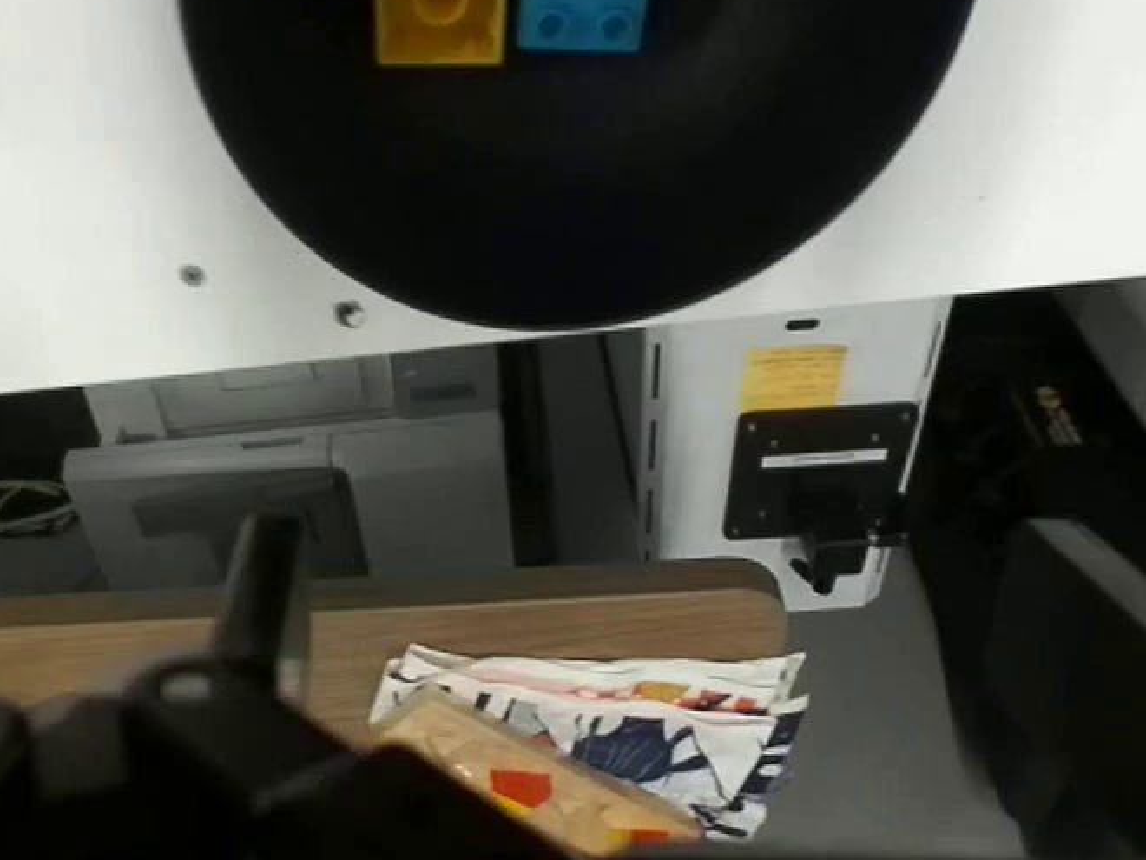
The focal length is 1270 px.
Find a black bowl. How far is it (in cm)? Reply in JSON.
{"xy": [553, 190], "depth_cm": 34.5}
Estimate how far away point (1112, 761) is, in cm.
13.5
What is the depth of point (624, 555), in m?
1.044
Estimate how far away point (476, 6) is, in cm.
32.8
